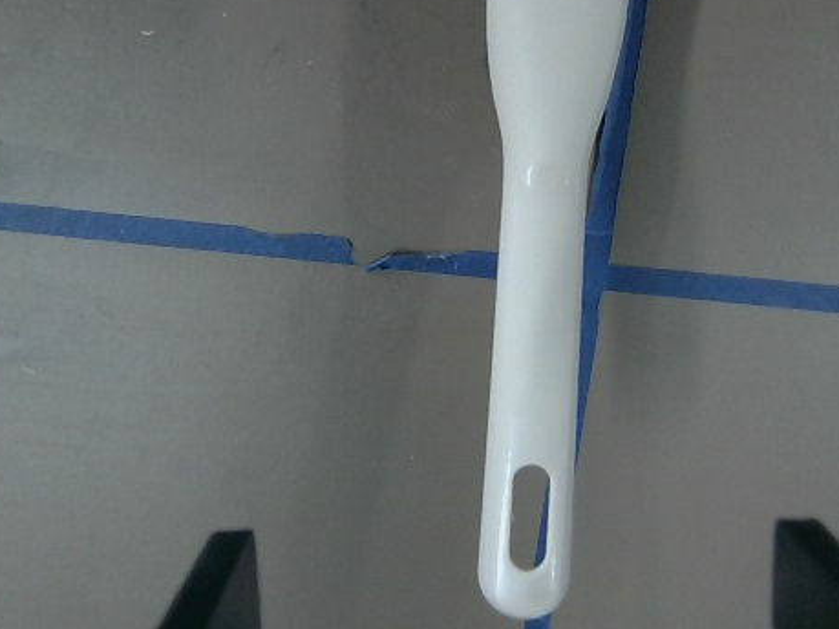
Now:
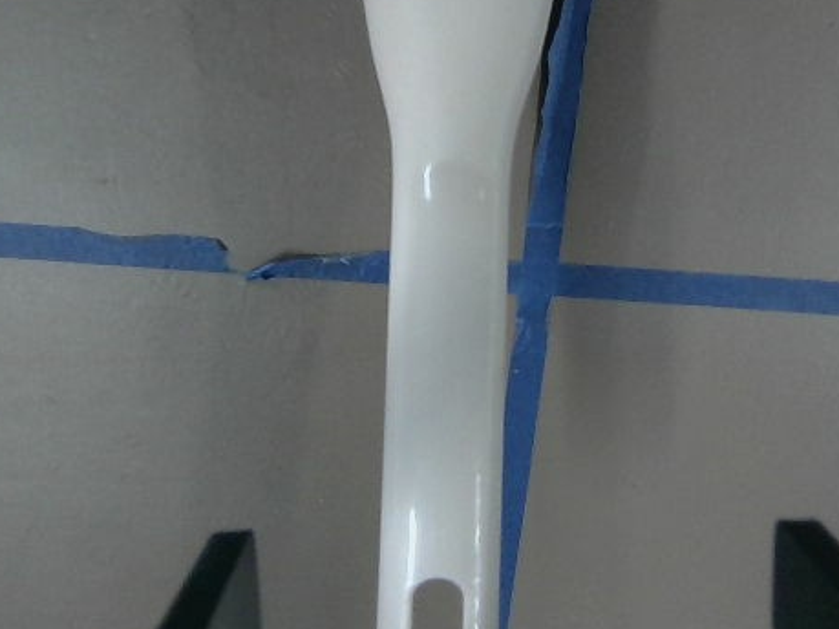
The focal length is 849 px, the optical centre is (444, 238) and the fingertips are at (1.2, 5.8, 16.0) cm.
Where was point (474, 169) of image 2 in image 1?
[565, 169]
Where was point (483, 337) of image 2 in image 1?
[569, 296]
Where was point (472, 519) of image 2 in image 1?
[557, 425]
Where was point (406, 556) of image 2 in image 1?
[510, 448]
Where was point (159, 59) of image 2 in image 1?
[315, 98]
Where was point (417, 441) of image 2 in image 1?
[520, 366]
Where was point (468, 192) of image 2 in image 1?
[560, 187]
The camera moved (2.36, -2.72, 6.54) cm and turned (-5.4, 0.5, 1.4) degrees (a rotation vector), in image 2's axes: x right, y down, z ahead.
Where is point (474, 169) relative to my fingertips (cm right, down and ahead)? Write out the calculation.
Same point in image 1: (565, 169)
Lens distortion: small
With the camera's turn undone = (565, 169) rotated by (5.4, -0.5, -1.4) degrees = (556, 85)
Disparity in y = 85 − 169 = -84 px
Pixels from centre = 85 − 238 = -153 px
Depth = (focal length × move down − pixels from centre × move ahead) ÷ disparity = (849 × (-2.72) − (-153) × 6.54) ÷ (-84) = (-2309.28 − (-1000.62)) ÷ (-84) = -1308.66 ÷ (-84) = 15.6 cm
Right of the camera = (x − centre x) × depth ÷ focal length = (474 − 444) × 15.6 ÷ 849 = 0.6 cm
Down from the camera = (y − centre y) × depth ÷ focal length = (169 − 238) × 15.6 ÷ 849 = -1.3 cm
Offset = (right, down, depth) − fingertips = (0.6, -1.3, 15.6) − (1.2, 5.8, 16.0) = (-0.6, -7.1, -0.4) cm
Between the fingers? no
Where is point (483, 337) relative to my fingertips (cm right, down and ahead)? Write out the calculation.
Same point in image 1: (569, 296)
Lens distortion: small
With the camera's turn undone = (569, 296) rotated by (5.4, -0.5, -1.4) degrees = (562, 213)
Disparity in y = 213 − 337 = -124 px
Pixels from centre = 213 − 238 = -25 px
Depth = (focal length × move down − pixels from centre × move ahead) ÷ disparity = (849 × (-2.72) − (-25) × 6.54) ÷ (-124) = (-2309.28 − (-163.5)) ÷ (-124) = -2145.78 ÷ (-124) = 17.3 cm
Right of the camera = (x − centre x) × depth ÷ focal length = (483 − 444) × 17.3 ÷ 849 = 0.8 cm
Down from the camera = (y − centre y) × depth ÷ focal length = (337 − 238) × 17.3 ÷ 849 = 2.0 cm
Offset = (right, down, depth) − fingertips = (0.8, 2.0, 17.3) − (1.2, 5.8, 16.0) = (-0.4, -3.8, 1.3) cm
Between the fingers? no
